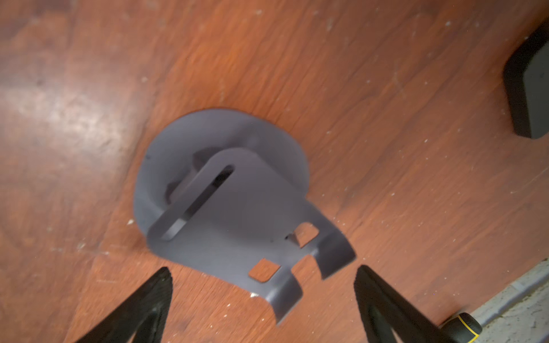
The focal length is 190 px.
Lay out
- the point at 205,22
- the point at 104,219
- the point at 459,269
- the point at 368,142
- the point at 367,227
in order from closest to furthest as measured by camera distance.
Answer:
the point at 205,22
the point at 104,219
the point at 368,142
the point at 367,227
the point at 459,269

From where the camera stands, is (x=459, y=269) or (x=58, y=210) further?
(x=459, y=269)

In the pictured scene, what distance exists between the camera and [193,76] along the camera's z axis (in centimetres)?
7.2

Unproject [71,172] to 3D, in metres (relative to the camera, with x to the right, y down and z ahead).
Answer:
(-0.075, 0.001, 0.075)

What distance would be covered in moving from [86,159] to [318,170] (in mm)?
105

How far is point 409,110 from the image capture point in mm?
105

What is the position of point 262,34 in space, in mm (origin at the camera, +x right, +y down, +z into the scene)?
(-1, -47, 72)

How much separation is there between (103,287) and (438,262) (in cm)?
29.8

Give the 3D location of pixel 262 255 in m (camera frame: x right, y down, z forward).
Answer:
(-0.001, 0.042, 0.099)

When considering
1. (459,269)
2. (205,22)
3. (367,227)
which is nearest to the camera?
(205,22)

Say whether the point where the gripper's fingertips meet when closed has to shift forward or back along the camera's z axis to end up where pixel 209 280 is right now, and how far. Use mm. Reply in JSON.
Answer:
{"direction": "forward", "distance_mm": 28}

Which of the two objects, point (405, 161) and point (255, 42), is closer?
point (255, 42)

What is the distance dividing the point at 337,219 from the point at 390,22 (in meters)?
0.10

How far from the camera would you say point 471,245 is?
0.705 feet

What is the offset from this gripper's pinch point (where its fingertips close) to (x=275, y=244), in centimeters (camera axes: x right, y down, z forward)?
(0.5, -1.5, 0.3)

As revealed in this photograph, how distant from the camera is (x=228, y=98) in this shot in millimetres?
78

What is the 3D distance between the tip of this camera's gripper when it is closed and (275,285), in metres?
0.02

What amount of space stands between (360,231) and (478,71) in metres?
0.11

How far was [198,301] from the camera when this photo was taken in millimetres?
129

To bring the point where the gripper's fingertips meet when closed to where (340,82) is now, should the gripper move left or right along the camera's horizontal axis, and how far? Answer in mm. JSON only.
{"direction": "right", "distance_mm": 34}

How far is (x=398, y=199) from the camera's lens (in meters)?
0.14

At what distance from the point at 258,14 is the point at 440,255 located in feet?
0.89

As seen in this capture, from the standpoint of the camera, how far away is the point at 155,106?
0.240ft

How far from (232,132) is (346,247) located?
0.258 ft

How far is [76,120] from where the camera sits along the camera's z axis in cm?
6.8

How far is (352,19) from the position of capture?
0.08 metres

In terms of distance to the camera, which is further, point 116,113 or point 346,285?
point 346,285
